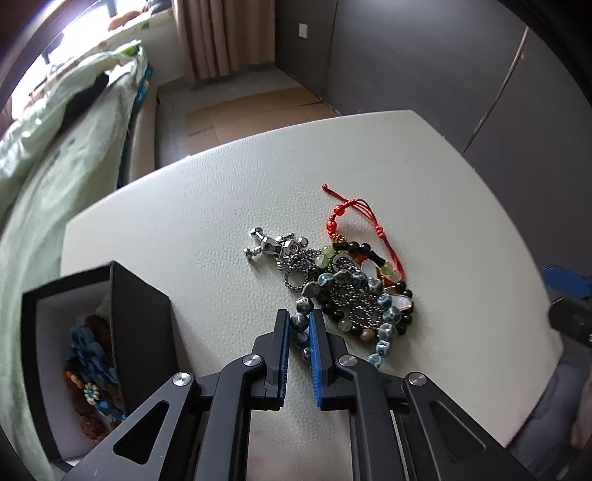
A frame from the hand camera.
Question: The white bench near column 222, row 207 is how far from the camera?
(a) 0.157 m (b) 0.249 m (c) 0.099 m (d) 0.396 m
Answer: (a) 0.157 m

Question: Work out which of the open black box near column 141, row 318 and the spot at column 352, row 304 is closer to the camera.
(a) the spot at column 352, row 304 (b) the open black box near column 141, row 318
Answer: (b) the open black box near column 141, row 318

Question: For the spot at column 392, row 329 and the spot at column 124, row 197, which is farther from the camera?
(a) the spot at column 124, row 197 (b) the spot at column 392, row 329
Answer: (a) the spot at column 124, row 197

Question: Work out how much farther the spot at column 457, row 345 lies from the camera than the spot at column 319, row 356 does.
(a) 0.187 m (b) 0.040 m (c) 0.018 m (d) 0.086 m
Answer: (b) 0.040 m

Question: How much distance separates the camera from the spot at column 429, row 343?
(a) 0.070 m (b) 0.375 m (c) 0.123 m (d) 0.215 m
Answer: (c) 0.123 m

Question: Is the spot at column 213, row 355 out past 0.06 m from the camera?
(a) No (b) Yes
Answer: (b) Yes

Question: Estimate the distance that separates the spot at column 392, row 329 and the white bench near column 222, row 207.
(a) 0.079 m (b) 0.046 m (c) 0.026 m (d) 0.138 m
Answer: (d) 0.138 m

